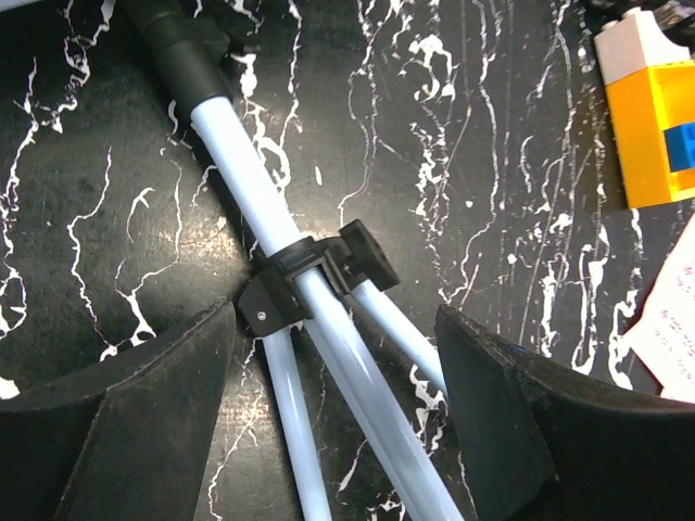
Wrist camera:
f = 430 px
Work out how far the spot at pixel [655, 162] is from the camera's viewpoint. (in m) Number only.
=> 0.301
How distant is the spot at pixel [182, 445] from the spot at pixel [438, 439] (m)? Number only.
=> 0.194
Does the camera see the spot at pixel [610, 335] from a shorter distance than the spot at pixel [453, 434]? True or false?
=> false
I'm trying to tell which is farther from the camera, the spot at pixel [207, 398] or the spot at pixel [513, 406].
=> spot at pixel [207, 398]
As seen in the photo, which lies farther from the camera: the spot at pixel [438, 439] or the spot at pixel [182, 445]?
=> spot at pixel [438, 439]
